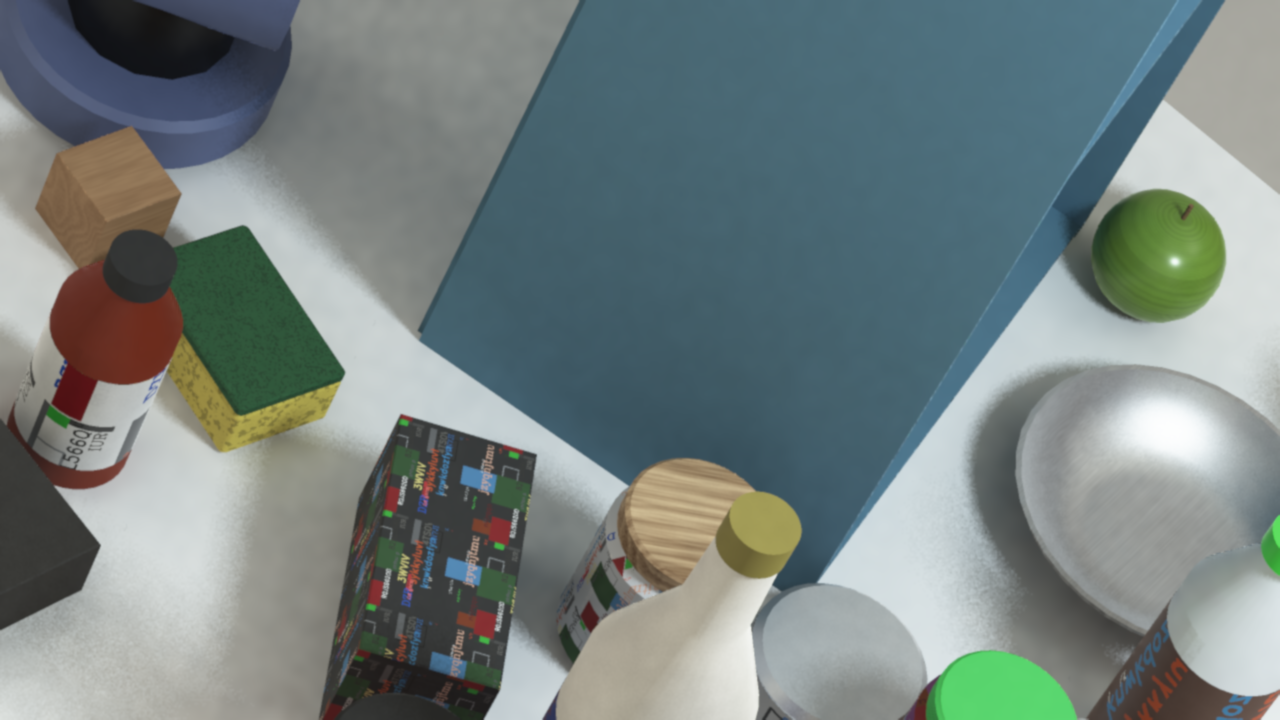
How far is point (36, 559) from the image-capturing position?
7.701ft

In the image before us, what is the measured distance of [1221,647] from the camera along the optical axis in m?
2.400

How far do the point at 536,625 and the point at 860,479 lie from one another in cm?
16.1

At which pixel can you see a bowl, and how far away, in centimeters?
(1143, 483), 262.5 centimeters

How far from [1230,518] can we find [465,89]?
16.68 inches

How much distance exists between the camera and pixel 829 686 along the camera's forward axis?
2449 millimetres

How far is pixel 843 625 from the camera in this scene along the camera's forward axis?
2.473 meters

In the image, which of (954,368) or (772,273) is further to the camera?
(954,368)

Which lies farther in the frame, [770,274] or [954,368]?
[954,368]

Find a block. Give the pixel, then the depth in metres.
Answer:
(105,195), 2.472 metres

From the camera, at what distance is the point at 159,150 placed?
2.531 meters

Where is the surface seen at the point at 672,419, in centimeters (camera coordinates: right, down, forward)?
(1.5, 2.7, 248.4)

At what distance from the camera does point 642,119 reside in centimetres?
237.6

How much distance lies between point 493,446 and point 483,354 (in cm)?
10.4

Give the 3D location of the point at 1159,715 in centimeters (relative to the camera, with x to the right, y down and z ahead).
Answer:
(23.3, 15.9, 244.5)

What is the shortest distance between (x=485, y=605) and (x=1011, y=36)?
350mm

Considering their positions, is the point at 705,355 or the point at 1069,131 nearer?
the point at 1069,131

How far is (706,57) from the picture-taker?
7.658 ft

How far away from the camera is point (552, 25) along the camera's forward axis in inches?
105.65
